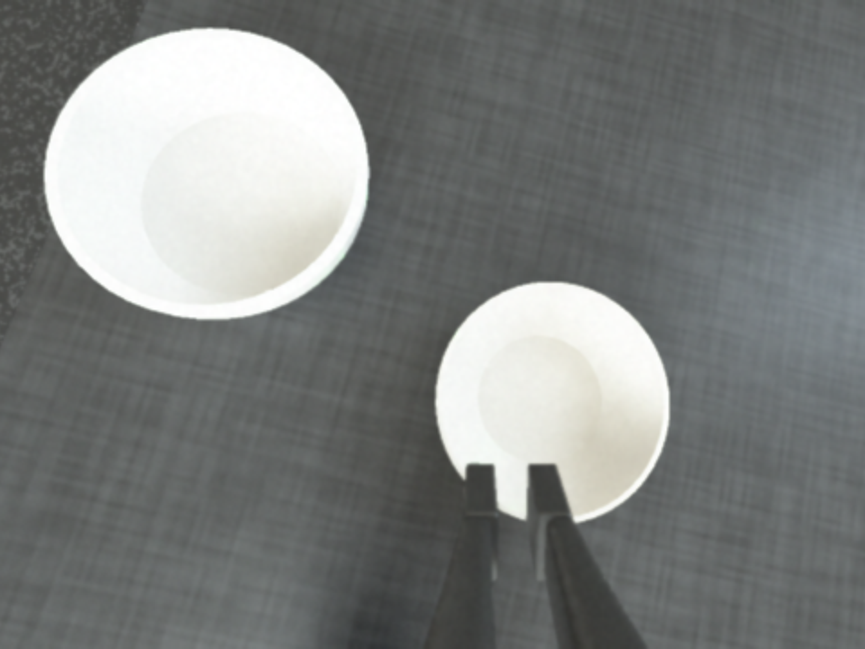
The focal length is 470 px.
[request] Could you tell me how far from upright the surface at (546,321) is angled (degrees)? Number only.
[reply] 52
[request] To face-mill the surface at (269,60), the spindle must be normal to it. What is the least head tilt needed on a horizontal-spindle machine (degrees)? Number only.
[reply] 7
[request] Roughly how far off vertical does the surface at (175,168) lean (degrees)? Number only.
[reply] 90
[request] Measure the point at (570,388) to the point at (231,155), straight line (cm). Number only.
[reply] 21.2
